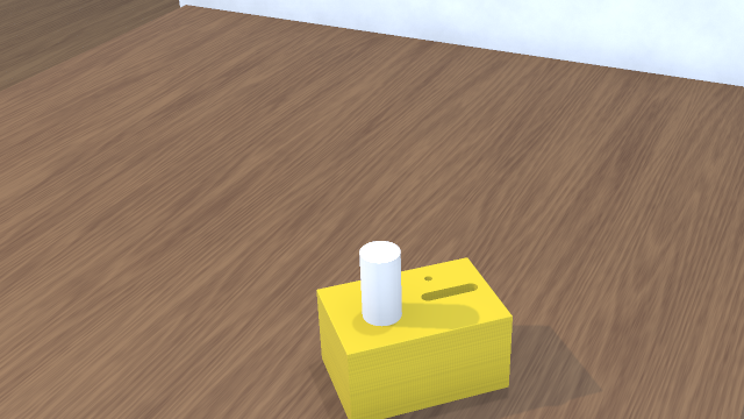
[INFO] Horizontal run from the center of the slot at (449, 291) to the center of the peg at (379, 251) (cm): 5.0
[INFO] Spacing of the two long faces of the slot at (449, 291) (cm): 0.9
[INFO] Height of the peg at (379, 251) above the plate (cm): 4.7
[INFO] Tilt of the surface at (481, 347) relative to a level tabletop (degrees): 90
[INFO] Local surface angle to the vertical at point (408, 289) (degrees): 90
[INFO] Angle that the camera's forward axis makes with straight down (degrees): 60
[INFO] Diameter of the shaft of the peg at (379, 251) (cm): 2.5
